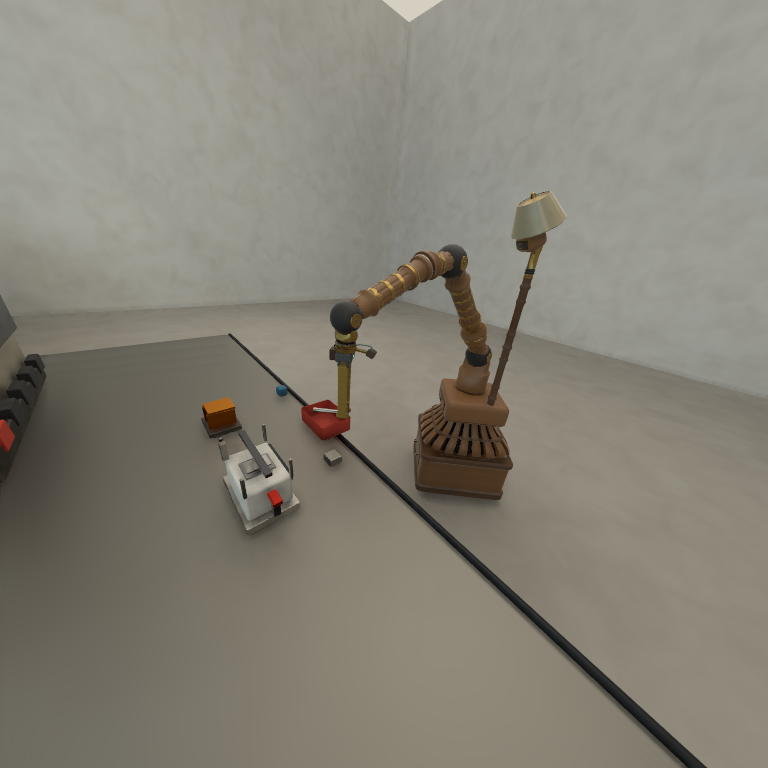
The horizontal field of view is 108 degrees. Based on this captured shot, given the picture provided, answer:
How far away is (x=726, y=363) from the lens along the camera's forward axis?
13.370 ft

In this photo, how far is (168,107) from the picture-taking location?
4551mm

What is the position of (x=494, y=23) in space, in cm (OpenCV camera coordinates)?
(209.3, -682.9, 521.2)

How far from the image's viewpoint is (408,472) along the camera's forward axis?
79.62 inches

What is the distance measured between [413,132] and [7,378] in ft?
29.70

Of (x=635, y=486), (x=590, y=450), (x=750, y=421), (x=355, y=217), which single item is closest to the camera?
(x=635, y=486)

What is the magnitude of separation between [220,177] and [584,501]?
7.44m

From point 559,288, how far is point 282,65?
22.513ft

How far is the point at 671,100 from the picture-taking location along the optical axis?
3.89 metres

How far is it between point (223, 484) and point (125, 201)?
21.193ft

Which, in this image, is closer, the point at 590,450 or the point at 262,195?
the point at 590,450

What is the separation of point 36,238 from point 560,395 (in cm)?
789.8

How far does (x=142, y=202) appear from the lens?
15.648 ft

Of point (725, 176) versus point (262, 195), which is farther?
point (262, 195)

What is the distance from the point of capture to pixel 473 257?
659.9cm

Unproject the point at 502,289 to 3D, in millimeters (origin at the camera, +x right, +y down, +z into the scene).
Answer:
(2698, -2152, 6265)

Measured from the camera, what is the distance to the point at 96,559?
1.827 ft

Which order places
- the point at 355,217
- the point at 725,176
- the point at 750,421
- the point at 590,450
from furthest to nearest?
the point at 355,217, the point at 725,176, the point at 750,421, the point at 590,450

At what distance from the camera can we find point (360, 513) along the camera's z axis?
0.70 meters

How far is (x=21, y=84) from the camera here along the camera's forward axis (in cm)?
365.1

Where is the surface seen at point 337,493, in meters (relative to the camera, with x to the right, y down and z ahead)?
(-0.127, 0.300, 0.754)

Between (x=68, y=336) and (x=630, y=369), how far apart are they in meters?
8.47

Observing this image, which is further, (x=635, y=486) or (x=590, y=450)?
(x=590, y=450)
